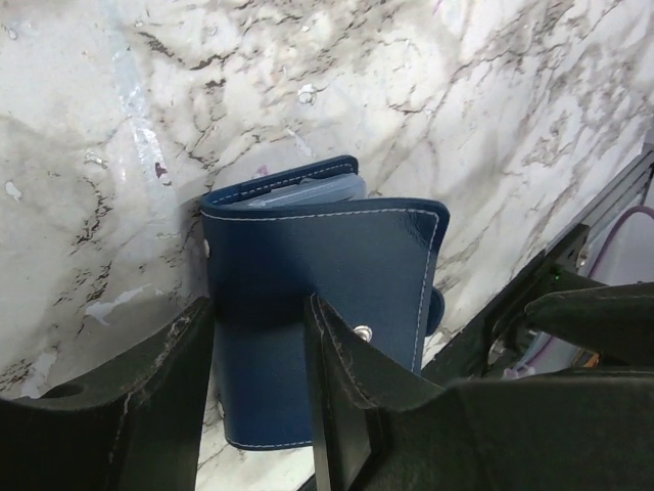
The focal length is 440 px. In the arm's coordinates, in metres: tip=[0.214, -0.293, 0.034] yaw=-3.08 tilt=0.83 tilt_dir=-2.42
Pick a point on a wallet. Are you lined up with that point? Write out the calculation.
Wallet: at (348, 251)
Spot straight below the gripper: (260, 306)
Error right in the image: about 0.024 m
Error up in the image: about 0.019 m
Image right, in the arm's axes = (cos(yaw), sin(yaw)) = (cos(-3.08), sin(-3.08)) = (-0.998, -0.062)
Image up, in the arm's axes = (-sin(yaw), cos(yaw)) = (0.062, -0.998)
Move = error right * image right + error up * image up = 0.024 * (-0.998, -0.062) + 0.019 * (0.062, -0.998) = (-0.023, -0.020) m
New position = tip + move = (0.214, -0.293) + (-0.023, -0.020) = (0.191, -0.313) m
Distance to move = sqrt((-0.023)^2 + (-0.020)^2) = 0.030 m
Lined up (within 0.02 m)? 0.030 >= 0.02, so no
